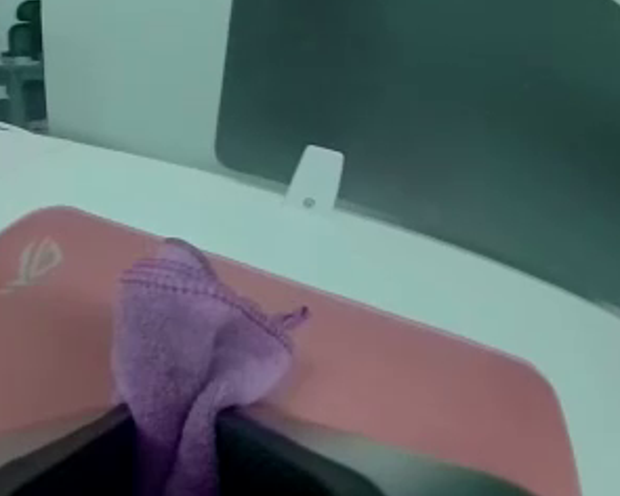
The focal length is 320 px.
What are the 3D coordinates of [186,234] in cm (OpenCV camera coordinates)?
(-8.6, -1.0, 21.3)

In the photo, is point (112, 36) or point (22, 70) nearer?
point (112, 36)

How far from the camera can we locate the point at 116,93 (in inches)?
19.11

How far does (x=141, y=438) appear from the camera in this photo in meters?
0.082

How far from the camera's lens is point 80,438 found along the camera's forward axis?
60 mm

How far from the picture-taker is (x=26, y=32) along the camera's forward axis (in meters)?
1.018

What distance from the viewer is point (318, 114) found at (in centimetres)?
25.5

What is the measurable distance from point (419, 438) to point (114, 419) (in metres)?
0.139

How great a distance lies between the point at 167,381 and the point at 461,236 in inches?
11.47

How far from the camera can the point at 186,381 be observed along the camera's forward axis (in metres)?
0.091

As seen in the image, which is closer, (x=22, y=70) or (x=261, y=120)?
(x=261, y=120)

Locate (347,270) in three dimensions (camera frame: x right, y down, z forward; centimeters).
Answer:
(2.7, 1.6, 24.0)

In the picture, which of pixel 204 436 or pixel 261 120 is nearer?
pixel 204 436

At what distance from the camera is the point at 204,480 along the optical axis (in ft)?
0.281

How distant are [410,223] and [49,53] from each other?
0.713 meters

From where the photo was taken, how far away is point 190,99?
0.495 m

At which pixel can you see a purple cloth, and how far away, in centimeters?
(179,373), 9.1 centimeters

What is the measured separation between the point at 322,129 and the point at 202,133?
34.6cm
